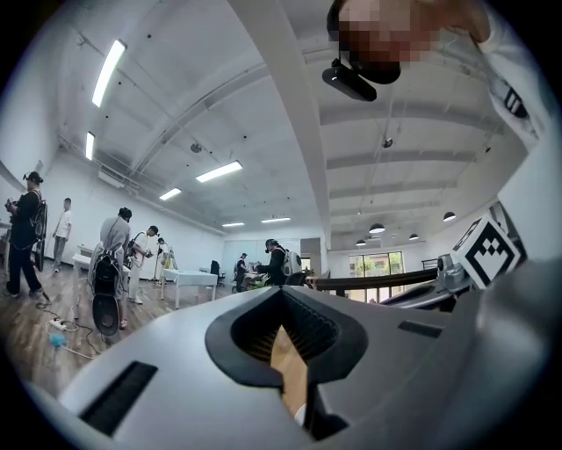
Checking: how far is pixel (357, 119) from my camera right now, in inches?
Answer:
77 inches
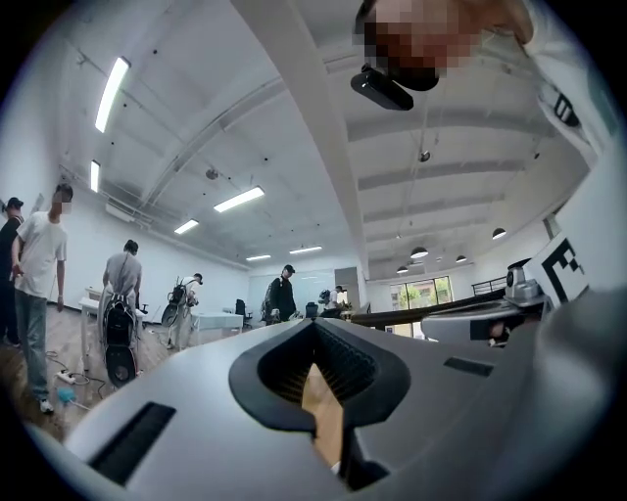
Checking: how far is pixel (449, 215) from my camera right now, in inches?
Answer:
168 inches
